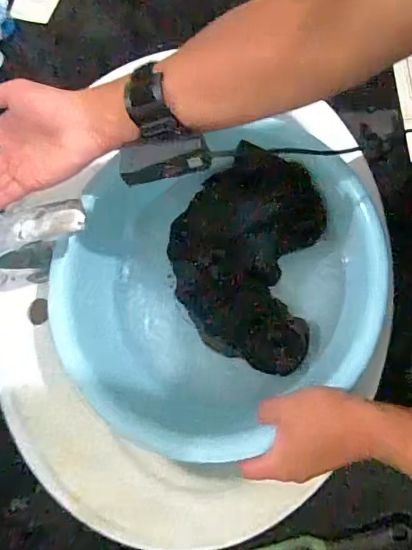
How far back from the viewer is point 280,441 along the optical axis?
17.75 inches

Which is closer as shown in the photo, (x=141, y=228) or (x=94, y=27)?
(x=141, y=228)

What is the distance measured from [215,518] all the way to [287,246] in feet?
0.904

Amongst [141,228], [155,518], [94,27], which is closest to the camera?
[155,518]

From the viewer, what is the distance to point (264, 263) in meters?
0.587

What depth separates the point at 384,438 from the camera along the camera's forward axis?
1.336 ft

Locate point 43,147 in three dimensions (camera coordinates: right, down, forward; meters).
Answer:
(-0.145, -0.122, 0.445)

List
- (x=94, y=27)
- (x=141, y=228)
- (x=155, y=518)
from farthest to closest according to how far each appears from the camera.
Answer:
(x=94, y=27), (x=141, y=228), (x=155, y=518)

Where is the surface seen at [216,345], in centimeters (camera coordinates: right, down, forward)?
(1.8, 6.9, 58.9)

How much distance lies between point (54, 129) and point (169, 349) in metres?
0.286

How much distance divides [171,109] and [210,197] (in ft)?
0.704

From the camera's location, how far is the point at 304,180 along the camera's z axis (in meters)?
0.553

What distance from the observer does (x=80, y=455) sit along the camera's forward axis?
0.558 m

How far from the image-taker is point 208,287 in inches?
23.67

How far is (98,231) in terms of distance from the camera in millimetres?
584

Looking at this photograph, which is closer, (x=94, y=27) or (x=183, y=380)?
(x=183, y=380)

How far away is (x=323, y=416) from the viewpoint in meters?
0.441

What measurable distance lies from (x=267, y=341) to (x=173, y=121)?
29.1 cm

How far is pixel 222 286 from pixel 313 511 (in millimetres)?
242

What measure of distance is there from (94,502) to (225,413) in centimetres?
14.4

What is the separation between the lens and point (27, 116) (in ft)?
1.405

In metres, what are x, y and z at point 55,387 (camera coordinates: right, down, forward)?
(-0.148, 0.101, 0.576)
